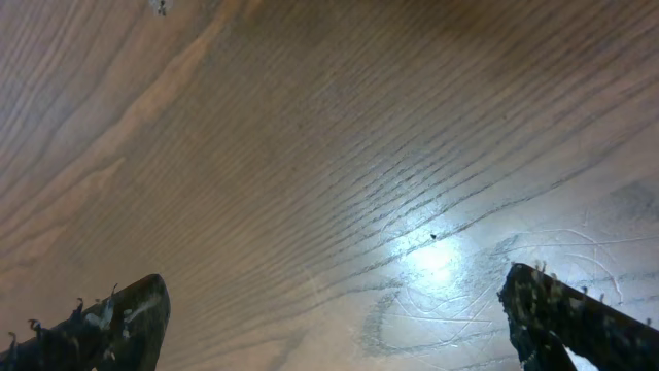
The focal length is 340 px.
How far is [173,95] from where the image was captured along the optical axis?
214mm

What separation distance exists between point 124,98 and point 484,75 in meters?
0.23

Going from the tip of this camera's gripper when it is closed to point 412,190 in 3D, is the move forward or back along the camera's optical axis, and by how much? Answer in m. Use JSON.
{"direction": "forward", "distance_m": 0.092}

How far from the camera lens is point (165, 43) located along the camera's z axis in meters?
0.20

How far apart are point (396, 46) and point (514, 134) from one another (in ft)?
0.24

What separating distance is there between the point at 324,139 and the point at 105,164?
178mm

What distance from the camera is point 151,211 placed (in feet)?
0.83

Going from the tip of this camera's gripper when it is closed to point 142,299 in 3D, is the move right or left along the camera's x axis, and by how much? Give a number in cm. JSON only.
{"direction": "left", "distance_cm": 4.7}

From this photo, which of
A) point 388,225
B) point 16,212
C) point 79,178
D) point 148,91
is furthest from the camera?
point 16,212

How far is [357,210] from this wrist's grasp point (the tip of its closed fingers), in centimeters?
11.0

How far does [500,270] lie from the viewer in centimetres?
18.6

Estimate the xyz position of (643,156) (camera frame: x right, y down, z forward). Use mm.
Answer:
(143, -13, 149)

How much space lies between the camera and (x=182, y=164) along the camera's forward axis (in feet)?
0.76

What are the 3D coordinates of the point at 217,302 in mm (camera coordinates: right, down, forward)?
(-86, 94, 265)

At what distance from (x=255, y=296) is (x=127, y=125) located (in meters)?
0.15

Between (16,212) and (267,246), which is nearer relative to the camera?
(267,246)

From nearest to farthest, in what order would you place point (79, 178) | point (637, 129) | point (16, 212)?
point (637, 129), point (79, 178), point (16, 212)

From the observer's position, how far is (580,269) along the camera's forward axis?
6.82 inches

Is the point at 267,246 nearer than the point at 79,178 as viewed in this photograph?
Yes

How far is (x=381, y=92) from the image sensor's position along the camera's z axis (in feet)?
0.57

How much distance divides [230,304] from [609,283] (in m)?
0.24

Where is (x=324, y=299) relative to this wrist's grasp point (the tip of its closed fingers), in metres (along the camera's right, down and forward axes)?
(-0.001, 0.045, 0.136)

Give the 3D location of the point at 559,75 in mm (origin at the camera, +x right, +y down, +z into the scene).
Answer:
(105, -49, 149)

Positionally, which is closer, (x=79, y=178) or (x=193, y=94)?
(x=193, y=94)

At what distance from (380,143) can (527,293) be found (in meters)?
0.11

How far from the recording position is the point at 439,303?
0.672 feet

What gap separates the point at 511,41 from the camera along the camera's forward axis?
0.494 feet
